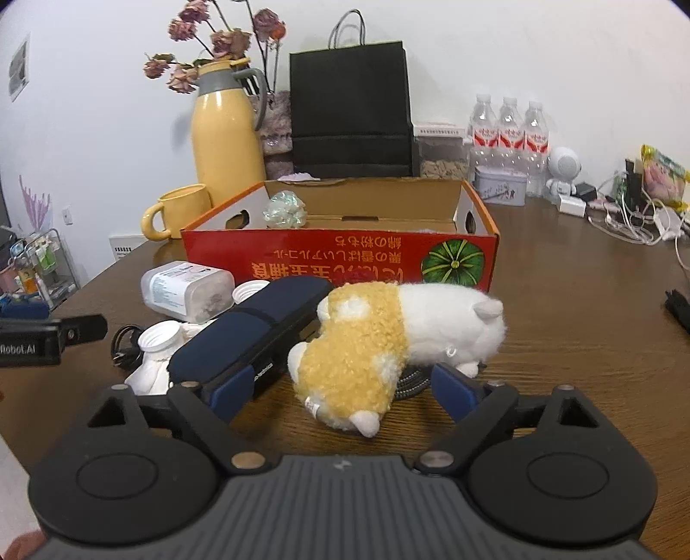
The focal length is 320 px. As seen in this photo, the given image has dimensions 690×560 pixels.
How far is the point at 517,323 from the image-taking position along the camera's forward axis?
258 millimetres

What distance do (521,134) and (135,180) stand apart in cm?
117.9

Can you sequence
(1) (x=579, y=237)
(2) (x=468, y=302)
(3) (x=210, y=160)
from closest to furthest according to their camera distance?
(2) (x=468, y=302) → (1) (x=579, y=237) → (3) (x=210, y=160)

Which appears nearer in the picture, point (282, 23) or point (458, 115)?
point (282, 23)

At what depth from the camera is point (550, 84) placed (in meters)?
0.503

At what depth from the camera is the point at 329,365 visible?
0.514 feet

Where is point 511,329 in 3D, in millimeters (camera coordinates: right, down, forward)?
(146, 37, 252)

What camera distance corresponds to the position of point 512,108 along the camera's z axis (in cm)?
55.0

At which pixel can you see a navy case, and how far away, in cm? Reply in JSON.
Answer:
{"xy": [255, 332], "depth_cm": 20.6}

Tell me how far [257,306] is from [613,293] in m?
0.385

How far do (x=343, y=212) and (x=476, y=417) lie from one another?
46.0 cm

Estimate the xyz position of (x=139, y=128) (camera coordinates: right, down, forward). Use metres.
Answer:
(-0.678, -0.531, 0.818)

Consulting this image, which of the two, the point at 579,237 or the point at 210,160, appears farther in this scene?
the point at 210,160

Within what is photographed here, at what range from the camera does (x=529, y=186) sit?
60.8cm

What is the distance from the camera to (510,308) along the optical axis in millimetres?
279

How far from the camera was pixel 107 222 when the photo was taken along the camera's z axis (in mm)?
1070

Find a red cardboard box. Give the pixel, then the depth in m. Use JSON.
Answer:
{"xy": [345, 263], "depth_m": 0.295}

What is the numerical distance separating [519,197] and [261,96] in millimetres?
524

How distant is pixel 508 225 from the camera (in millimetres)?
463
